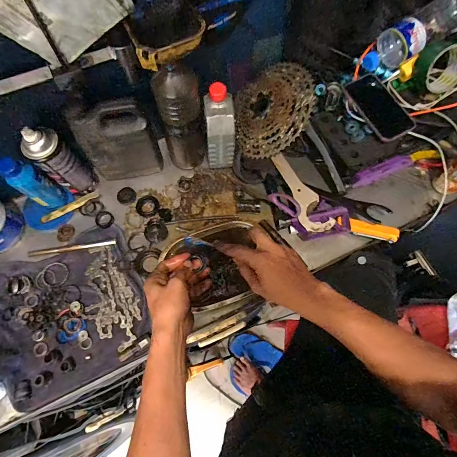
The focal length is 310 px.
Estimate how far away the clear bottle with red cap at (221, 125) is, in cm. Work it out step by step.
Edge pixels: (217, 81), (223, 168)
Actual size ≈ 17.1 cm
Size in the image = √((223 − 217)² + (168 − 81)²) = 87 px
Depth = focal length × actual size ÷ size in the image = 310 × 17.1 ÷ 87 = 60.9 cm
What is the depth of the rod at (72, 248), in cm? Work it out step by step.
Edge pixels: (27, 255), (116, 242)
Actual size ≈ 18.4 cm
Size in the image = √((116 − 27)² + (255 − 242)²) = 90 px
Depth = focal length × actual size ÷ size in the image = 310 × 18.4 ÷ 90 = 63.4 cm
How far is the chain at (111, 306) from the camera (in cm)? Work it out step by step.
Edge pixels: (105, 248), (124, 351)
Actual size ≈ 19.6 cm
Size in the image = √((124 − 105)² + (351 − 248)²) = 105 px
Depth = focal length × actual size ÷ size in the image = 310 × 19.6 ÷ 105 = 57.9 cm
